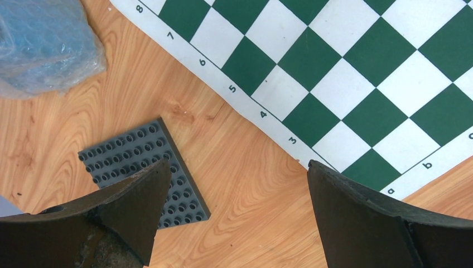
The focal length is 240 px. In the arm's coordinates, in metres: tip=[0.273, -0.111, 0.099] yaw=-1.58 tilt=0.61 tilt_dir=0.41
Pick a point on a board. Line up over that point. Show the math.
Board: at (343, 73)
Where the gripper would land: (264, 125)
Error right in the picture ≈ 0.064 m
Error up in the picture ≈ 0.051 m
Picture right, in the arm's axes = (cos(yaw), sin(yaw)) = (cos(-1.58), sin(-1.58)) = (-0.009, -1.000)
Picture up, in the arm's axes = (-sin(yaw), cos(yaw)) = (1.000, -0.009)
Move = error right · picture right + error up · picture up = 0.064 · (-0.009, -1.000) + 0.051 · (1.000, -0.009) = (0.050, -0.064) m
Goal = tip + move = (0.273, -0.111) + (0.050, -0.064) = (0.323, -0.175) m
Distance to move = √(0.050² + (-0.064)²) = 0.081 m
Lined up to begin with (within 0.02 m)? 0.081 ≥ 0.02, so no
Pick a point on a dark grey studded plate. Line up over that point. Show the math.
Dark grey studded plate: at (120, 156)
Where the gripper would land: (264, 125)
Error right in the picture ≈ -0.162 m
Error up in the picture ≈ -0.048 m
Picture right, in the arm's axes = (cos(yaw), sin(yaw)) = (cos(-1.58), sin(-1.58)) = (-0.009, -1.000)
Picture up, in the arm's axes = (-sin(yaw), cos(yaw)) = (1.000, -0.009)
Move = error right · picture right + error up · picture up = -0.162 · (-0.009, -1.000) + (-0.048) · (1.000, -0.009) = (-0.047, 0.162) m
Goal = tip + move = (0.273, -0.111) + (-0.047, 0.162) = (0.226, 0.051) m
Distance to move = √((-0.047)² + 0.162²) = 0.169 m
Lined up to begin with (within 0.02 m)? 0.169 ≥ 0.02, so no
